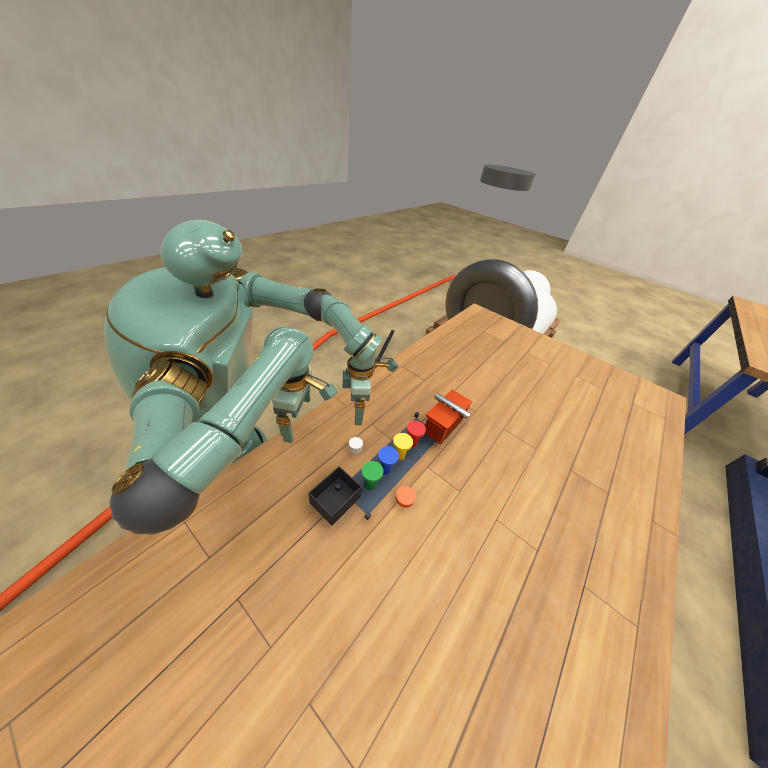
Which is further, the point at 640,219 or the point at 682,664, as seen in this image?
the point at 640,219

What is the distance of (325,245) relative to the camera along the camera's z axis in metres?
4.374

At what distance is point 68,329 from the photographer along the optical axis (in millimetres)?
2391

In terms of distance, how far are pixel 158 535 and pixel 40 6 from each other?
659.2 cm

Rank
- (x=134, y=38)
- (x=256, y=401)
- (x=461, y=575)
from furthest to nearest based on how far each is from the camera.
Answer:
(x=134, y=38)
(x=461, y=575)
(x=256, y=401)

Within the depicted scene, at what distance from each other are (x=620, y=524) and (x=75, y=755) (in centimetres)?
127.1

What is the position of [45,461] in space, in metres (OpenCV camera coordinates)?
(-1.824, 0.418, 1.598)

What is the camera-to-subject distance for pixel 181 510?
0.370m

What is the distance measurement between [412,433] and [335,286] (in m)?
2.918

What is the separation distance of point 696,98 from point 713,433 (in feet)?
14.658

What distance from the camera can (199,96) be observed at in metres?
4.933

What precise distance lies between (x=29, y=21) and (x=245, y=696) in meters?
6.910

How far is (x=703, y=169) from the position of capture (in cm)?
399.0

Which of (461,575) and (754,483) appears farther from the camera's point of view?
(754,483)

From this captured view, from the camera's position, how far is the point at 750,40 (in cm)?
336.2

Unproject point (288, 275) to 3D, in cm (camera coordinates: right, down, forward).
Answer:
(-113.6, -129.1, 353.0)

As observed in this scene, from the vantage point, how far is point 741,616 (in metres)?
1.416

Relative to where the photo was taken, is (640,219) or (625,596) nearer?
(625,596)

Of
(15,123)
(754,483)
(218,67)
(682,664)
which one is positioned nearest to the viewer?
(682,664)

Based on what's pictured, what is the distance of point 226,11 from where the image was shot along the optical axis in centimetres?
467.4

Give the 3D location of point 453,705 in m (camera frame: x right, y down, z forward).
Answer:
(0.133, 0.614, 0.566)

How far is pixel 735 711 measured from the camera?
1184mm

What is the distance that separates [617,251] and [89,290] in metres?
7.150
